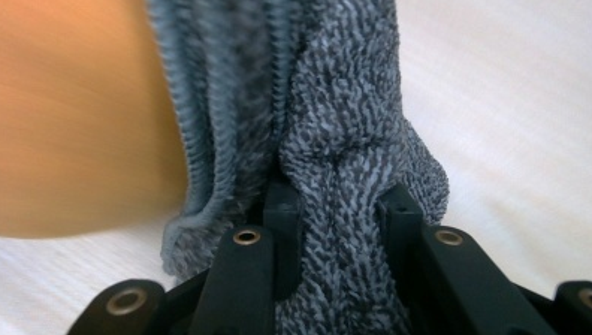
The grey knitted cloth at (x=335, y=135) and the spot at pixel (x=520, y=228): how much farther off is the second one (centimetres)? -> 6.9 cm
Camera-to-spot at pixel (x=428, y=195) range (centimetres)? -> 11.0 cm
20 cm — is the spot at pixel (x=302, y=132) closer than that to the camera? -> yes
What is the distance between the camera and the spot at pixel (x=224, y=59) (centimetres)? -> 6.5 cm
